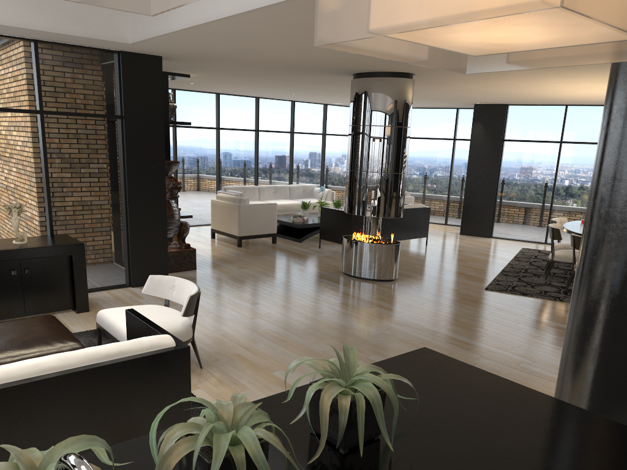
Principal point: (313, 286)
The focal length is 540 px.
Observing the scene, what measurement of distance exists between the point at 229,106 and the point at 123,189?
5.71m

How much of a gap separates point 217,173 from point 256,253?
3.36 m

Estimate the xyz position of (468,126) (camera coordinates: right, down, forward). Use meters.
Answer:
(3.60, -3.73, 12.55)

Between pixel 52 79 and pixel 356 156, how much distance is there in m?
3.71

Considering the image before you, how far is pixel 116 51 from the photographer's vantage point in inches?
237

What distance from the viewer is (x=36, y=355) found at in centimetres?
353

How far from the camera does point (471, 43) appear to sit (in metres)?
1.20

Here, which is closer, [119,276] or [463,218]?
[119,276]

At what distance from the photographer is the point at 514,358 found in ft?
16.2

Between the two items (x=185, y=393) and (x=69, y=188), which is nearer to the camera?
(x=185, y=393)

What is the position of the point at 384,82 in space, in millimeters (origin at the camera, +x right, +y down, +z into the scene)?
(898, -2597, 6861)

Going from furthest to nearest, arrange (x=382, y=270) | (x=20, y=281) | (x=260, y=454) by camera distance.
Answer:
(x=382, y=270) > (x=20, y=281) > (x=260, y=454)

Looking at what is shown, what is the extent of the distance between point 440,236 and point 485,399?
10.1 m

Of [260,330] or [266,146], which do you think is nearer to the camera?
[260,330]

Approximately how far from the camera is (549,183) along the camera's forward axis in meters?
10.9

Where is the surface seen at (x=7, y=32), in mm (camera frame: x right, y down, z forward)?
(-2919, -2431, 5158)

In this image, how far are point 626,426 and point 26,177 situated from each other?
600 centimetres

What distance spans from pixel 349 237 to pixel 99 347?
5.43m

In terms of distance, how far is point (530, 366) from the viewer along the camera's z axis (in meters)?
4.78

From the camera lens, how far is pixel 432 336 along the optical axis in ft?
17.9

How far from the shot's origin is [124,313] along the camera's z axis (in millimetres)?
4332

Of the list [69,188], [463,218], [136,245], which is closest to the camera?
[69,188]

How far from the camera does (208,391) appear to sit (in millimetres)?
4069
